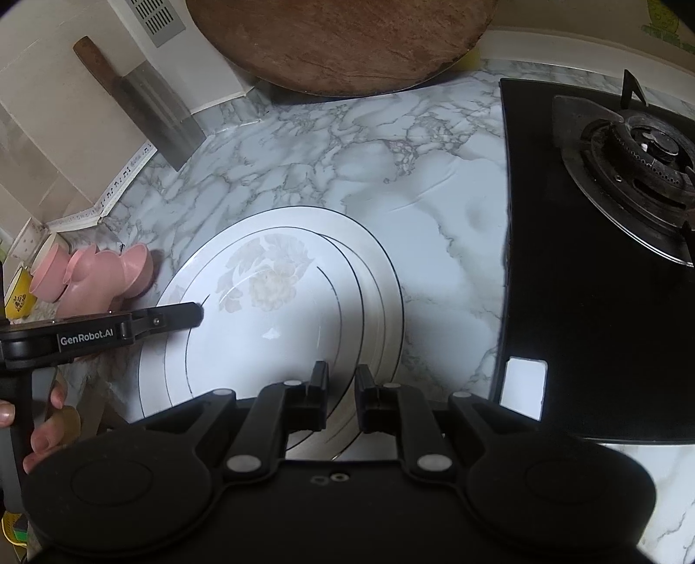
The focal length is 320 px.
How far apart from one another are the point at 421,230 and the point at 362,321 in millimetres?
105

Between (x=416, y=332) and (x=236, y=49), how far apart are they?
1.384ft

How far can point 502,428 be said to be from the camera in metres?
0.072

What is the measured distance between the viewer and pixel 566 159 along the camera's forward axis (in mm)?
213

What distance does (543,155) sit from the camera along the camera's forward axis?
0.229 m

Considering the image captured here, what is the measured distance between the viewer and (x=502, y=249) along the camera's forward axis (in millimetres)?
206

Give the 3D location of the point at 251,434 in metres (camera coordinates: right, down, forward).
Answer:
(-0.021, 0.032, 0.067)

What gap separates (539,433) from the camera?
0.201 ft

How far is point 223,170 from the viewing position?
0.398 metres

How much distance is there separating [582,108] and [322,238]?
236 millimetres

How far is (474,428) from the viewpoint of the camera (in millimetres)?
68

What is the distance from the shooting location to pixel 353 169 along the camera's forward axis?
301 millimetres

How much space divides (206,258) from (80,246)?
20.79 inches

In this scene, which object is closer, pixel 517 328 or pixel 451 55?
pixel 517 328

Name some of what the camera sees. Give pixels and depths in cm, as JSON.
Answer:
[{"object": "black gas hob", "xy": [608, 242], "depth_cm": 17.0}, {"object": "cleaver", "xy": [160, 121], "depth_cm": 41.2}, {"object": "round wooden chopping board", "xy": [339, 39], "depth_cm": 30.4}, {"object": "pink bear-shaped bowl", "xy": [100, 282], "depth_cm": 36.3}]

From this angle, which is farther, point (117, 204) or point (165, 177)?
point (165, 177)

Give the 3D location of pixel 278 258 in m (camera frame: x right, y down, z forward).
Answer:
(-0.041, -0.024, 0.206)

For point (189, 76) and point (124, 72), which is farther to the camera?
point (189, 76)
